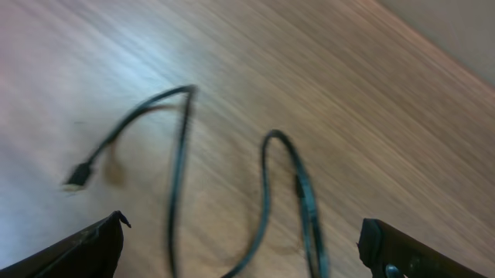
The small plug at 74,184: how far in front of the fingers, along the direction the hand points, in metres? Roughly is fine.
0.11 m
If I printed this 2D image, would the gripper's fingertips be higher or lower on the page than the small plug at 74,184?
Lower
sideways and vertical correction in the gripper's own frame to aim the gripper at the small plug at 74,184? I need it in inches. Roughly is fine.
Left by 6 in / down by 2 in
